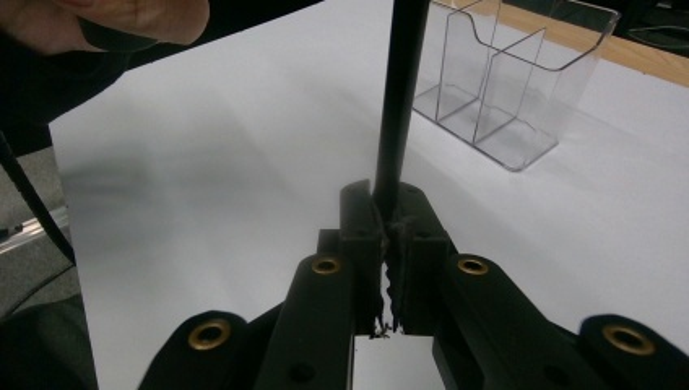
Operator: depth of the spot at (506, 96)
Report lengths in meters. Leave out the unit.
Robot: 0.239
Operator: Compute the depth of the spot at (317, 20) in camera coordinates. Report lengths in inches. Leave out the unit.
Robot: 19.2
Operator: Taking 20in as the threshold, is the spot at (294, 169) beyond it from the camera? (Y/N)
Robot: N
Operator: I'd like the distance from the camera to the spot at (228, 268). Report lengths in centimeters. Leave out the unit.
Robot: 23.9
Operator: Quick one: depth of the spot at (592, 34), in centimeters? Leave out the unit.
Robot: 22.3
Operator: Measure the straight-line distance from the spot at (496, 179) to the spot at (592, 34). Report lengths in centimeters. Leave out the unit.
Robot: 10.9
